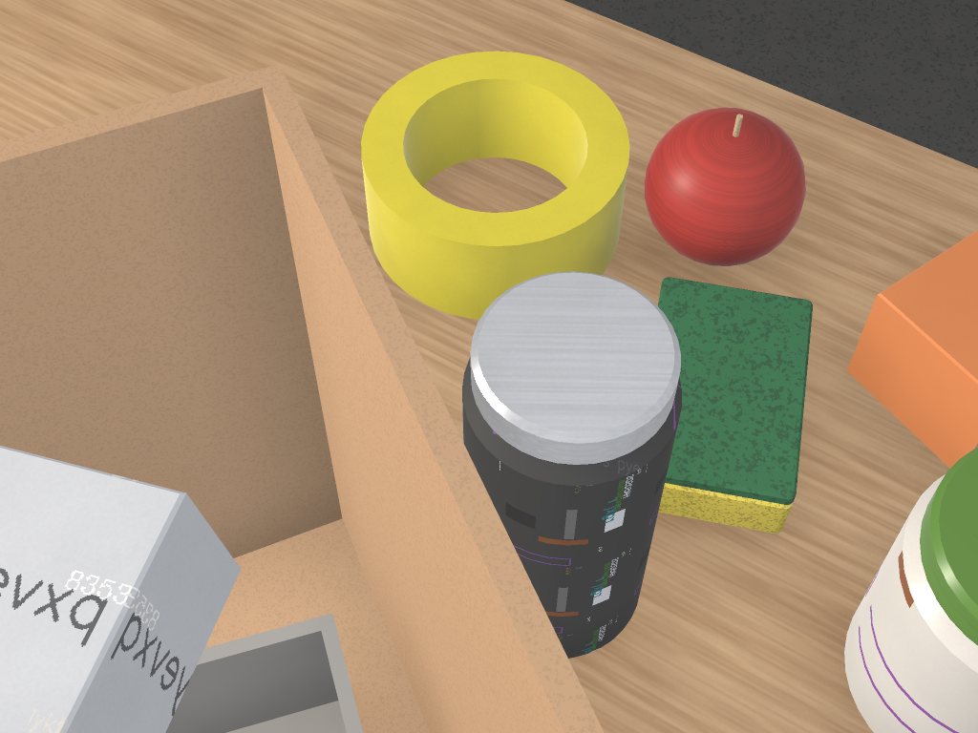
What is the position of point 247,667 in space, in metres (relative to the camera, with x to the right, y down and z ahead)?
(-0.075, 0.093, 0.409)

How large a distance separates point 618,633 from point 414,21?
33.8cm

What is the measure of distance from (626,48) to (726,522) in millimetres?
264

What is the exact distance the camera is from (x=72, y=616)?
0.250 metres

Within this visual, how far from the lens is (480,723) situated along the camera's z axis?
1.055 feet

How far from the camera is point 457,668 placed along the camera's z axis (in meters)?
0.328

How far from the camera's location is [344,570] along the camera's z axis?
48.2cm

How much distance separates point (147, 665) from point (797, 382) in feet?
1.001

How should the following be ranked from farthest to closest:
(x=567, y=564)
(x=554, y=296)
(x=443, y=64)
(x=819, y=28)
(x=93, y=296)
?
(x=819, y=28)
(x=443, y=64)
(x=567, y=564)
(x=554, y=296)
(x=93, y=296)

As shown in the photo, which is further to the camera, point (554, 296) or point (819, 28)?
point (819, 28)

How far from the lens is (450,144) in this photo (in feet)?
1.935

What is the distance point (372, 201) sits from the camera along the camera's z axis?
0.540 metres

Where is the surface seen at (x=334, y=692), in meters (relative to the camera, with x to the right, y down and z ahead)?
(-0.052, 0.110, 0.445)

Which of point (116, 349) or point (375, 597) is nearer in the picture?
point (116, 349)

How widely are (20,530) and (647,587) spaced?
271 millimetres

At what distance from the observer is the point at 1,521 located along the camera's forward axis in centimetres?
26.4

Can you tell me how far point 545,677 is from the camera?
0.232 metres

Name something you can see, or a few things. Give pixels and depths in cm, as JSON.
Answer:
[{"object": "sponge", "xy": [736, 403], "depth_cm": 49.3}, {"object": "jar", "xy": [575, 440], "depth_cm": 34.6}]
